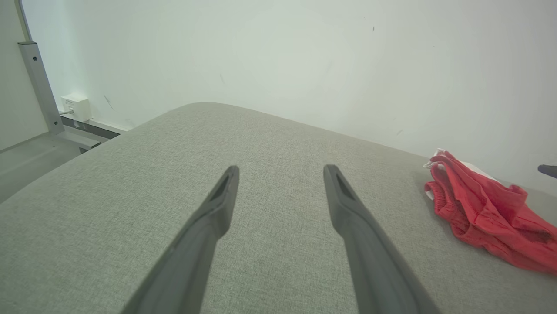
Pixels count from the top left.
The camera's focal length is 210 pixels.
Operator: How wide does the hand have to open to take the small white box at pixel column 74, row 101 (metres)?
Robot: Looks like 0.101 metres.
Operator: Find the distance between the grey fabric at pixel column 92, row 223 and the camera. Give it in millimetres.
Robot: 210 millimetres, roughly.
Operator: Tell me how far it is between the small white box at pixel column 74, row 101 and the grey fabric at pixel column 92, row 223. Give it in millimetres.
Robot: About 909 millimetres apart.
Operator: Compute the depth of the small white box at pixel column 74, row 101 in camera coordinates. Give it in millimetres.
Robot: Depth: 798 millimetres.
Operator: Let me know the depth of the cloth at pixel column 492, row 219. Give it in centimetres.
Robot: Roughly 24.3 centimetres from the viewpoint.
